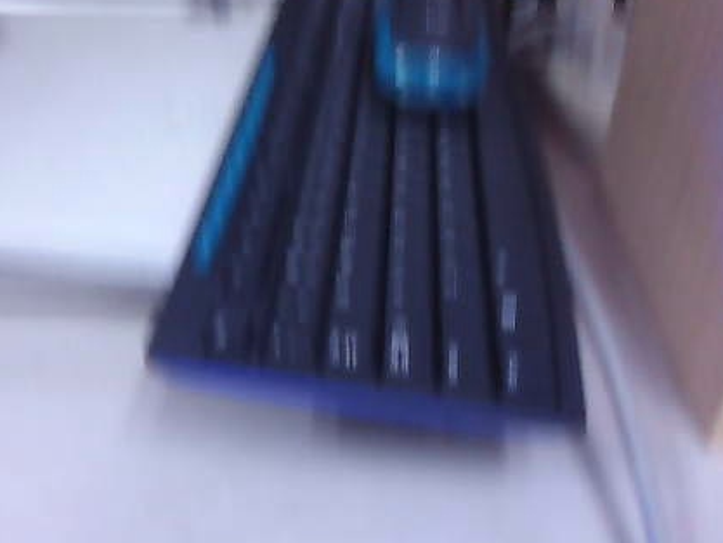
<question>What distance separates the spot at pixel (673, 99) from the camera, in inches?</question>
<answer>14.1</answer>
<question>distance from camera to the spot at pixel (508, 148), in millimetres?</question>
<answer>365</answer>
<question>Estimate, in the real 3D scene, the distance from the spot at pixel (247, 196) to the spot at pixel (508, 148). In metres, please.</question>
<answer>0.126</answer>
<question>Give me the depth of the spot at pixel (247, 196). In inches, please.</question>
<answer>12.4</answer>
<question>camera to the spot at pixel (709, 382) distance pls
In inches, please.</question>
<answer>12.4</answer>
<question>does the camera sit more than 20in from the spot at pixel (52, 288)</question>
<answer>no</answer>
